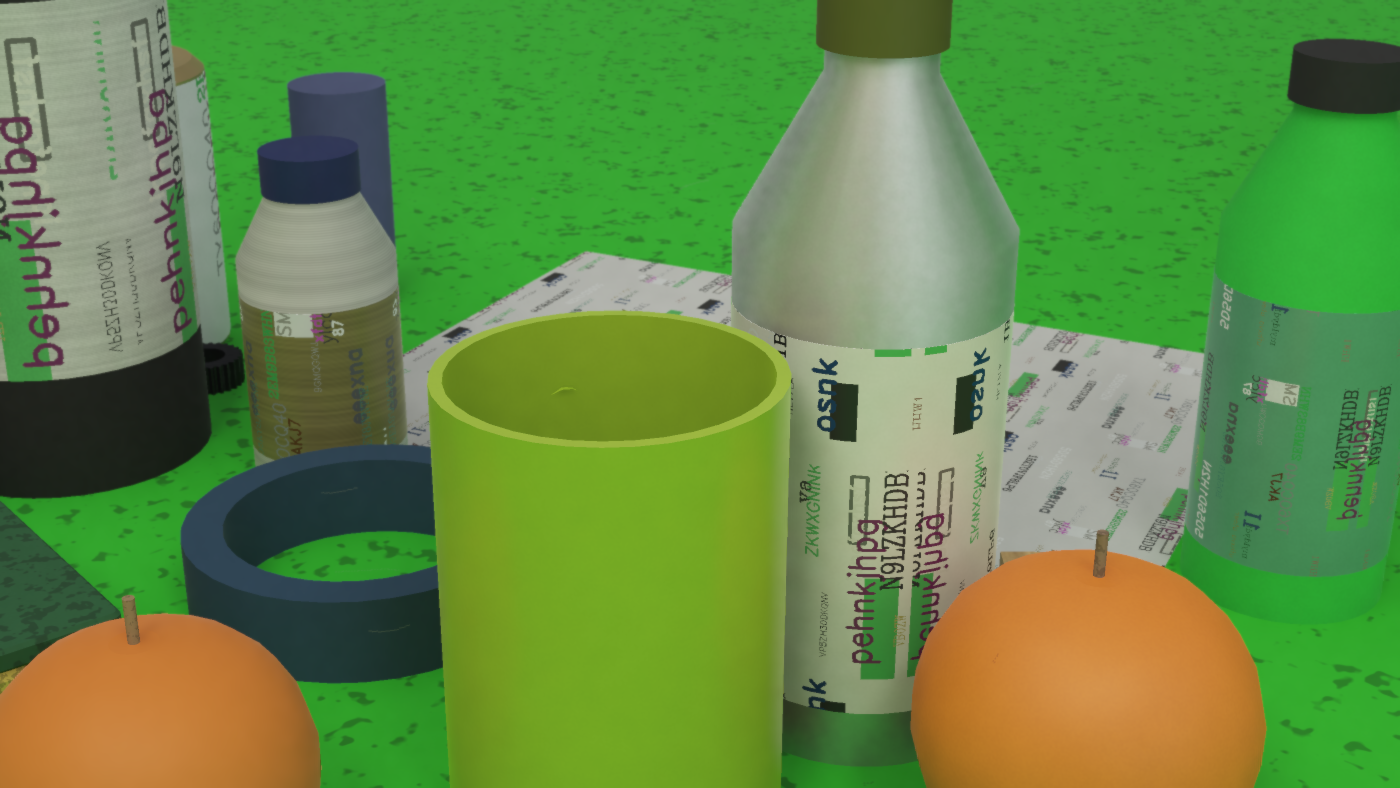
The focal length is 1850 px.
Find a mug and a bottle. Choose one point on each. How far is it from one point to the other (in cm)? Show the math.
Mug: at (612, 552), depth ≈ 36.5 cm
Bottle: at (1305, 355), depth ≈ 48.5 cm
Gap across the image ≈ 18.1 cm
Depth gap = 48.5 − 36.5 = 12.0 cm
Total distance = √(gap across the image² + depth gap²) = √(18.1² + 12.0²) = 21.7 cm
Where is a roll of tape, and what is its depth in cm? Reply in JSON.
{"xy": [314, 611], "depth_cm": 47.5}
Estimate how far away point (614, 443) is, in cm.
35.8
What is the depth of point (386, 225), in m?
0.737
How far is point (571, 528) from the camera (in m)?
0.363
